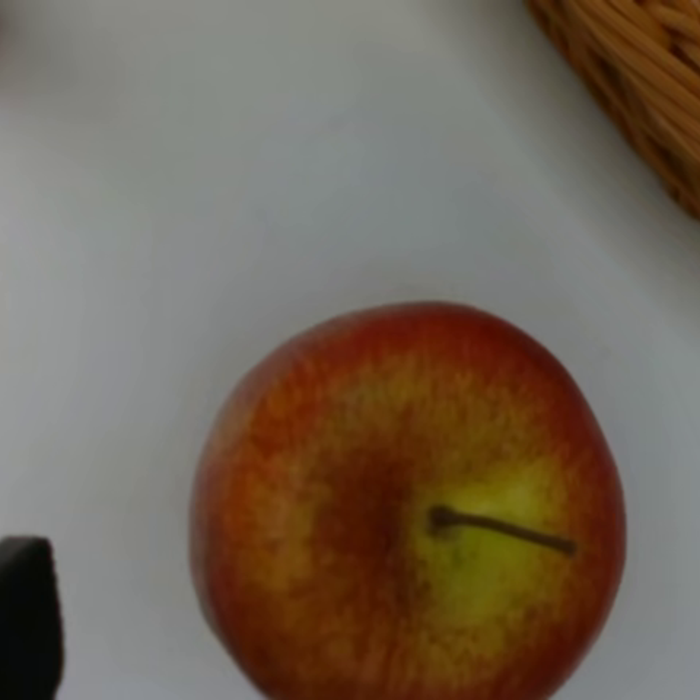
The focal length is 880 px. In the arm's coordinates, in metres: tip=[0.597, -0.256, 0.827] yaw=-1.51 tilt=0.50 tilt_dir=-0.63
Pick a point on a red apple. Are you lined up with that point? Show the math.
Red apple: at (403, 511)
Where the gripper would land: (374, 552)
Gap right in the image ≈ 0.006 m
Gap up in the image ≈ 0.005 m
Image right, in the arm's axes = (cos(yaw), sin(yaw)) = (cos(-1.51), sin(-1.51)) = (0.061, -0.998)
Image up, in the arm's axes = (-sin(yaw), cos(yaw)) = (0.998, 0.061)
Move = gap right · image right + gap up · image up = 0.006 · (0.061, -0.998) + 0.005 · (0.998, 0.061) = (0.005, -0.006) m
Goal = tip + move = (0.597, -0.256) + (0.005, -0.006) = (0.602, -0.262) m
Length of the move = √(0.005² + (-0.006)²) = 0.008 m
Lined up (within 0.02 m)? 0.008 < 0.02, so yes
